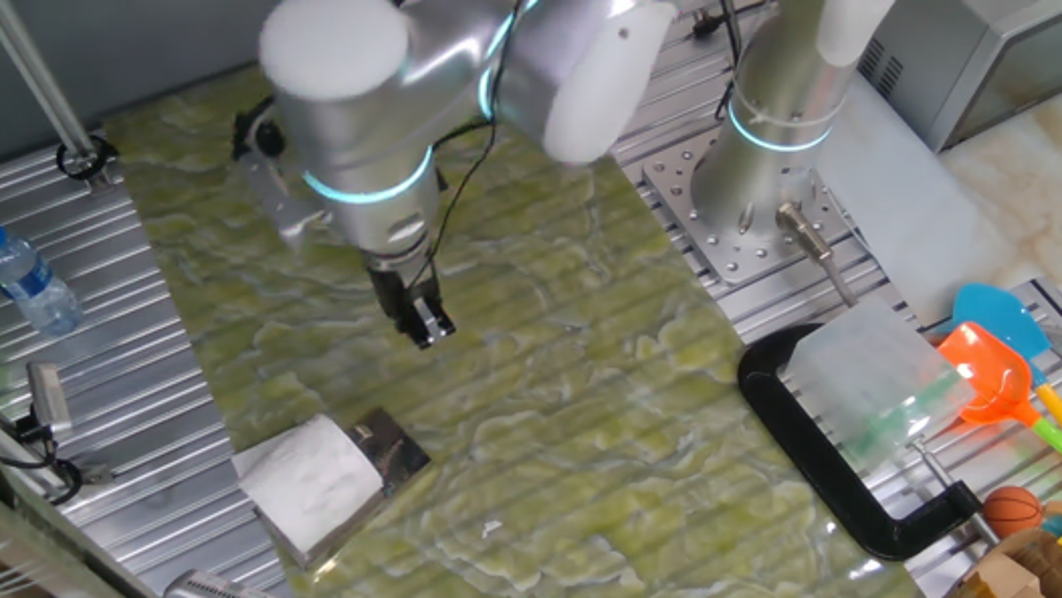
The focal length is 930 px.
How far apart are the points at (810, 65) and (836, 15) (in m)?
0.083
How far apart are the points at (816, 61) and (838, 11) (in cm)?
8.1
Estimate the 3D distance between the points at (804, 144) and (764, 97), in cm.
8.5
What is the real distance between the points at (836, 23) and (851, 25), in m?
0.017
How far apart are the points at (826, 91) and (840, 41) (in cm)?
8.1
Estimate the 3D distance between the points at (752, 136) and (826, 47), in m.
0.160
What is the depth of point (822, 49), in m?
0.943
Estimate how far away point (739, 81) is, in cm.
106.0
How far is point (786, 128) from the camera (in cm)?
105.0
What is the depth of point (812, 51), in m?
0.951
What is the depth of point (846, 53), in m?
0.956
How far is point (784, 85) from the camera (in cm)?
100.1
